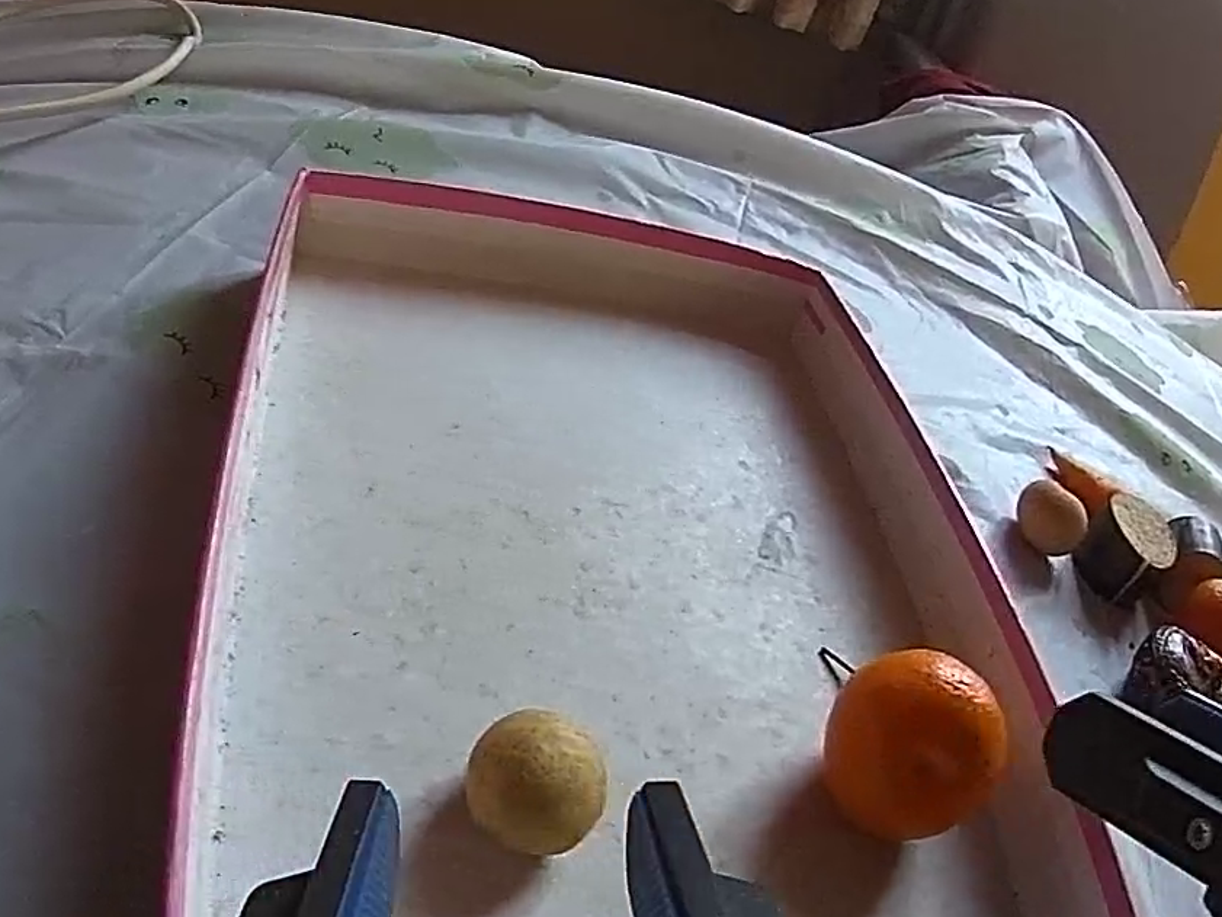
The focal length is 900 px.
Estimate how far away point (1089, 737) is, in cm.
12.8
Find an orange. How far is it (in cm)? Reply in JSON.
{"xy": [913, 750], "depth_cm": 16.6}
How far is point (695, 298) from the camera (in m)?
0.30
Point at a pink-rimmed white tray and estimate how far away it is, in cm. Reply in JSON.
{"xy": [542, 455], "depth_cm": 24.0}
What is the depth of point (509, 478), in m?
0.23
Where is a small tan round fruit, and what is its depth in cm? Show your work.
Pixel: (533, 770)
Edge pixels: (477, 742), (596, 821)
Span in the image = sqrt((596 - 477)^2 + (821 - 742)^2) = 143 px
True span: about 2.5 cm
Depth = focal length * true span / span in the image = 900 * 2.5 / 143 = 15.7 cm
